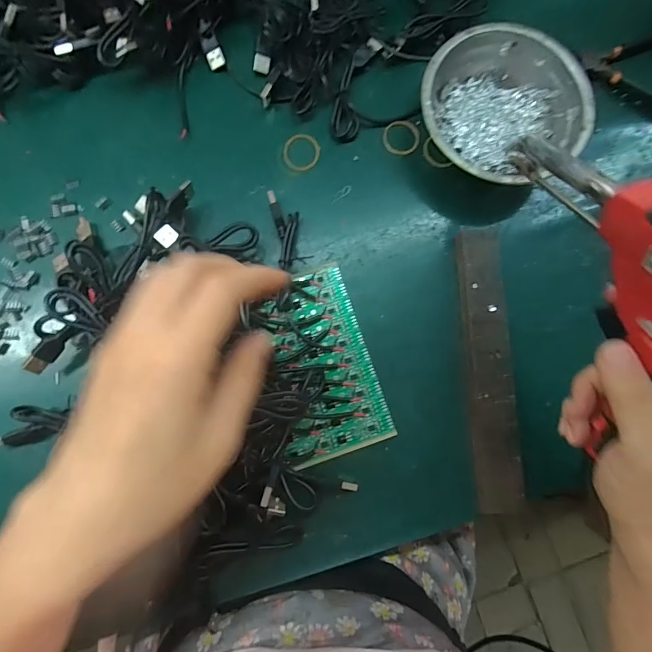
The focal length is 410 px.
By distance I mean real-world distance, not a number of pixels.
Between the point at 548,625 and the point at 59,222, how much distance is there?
4.368 ft

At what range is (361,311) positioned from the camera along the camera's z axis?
0.324 m

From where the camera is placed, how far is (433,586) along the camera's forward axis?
0.393m

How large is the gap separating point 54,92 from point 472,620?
127.3cm

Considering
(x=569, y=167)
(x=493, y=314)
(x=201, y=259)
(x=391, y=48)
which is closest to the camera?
(x=201, y=259)

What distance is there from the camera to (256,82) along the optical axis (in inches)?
13.56

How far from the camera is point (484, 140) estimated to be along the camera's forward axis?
33.3 cm

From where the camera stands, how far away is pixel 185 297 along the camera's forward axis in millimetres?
175

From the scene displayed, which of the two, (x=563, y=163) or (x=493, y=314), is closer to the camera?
(x=563, y=163)

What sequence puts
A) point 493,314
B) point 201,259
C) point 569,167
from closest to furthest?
point 201,259
point 569,167
point 493,314

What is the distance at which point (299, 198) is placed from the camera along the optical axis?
33.5cm

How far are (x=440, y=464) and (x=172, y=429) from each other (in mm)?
216

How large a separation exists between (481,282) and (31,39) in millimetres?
395

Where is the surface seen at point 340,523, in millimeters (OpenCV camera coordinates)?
(10, 146, 304)

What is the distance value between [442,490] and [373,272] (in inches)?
6.83

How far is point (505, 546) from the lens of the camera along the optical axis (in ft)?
3.367

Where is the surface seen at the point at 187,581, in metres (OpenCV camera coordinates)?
(-0.093, 0.171, 0.275)

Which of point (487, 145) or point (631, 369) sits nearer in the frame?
point (631, 369)

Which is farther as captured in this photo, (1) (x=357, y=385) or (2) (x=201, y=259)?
(1) (x=357, y=385)

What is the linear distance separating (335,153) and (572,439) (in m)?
0.269

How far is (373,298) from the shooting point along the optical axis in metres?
0.326

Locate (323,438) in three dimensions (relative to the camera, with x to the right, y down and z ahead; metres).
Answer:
(-0.002, 0.084, 0.310)

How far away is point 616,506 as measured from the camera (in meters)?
0.212
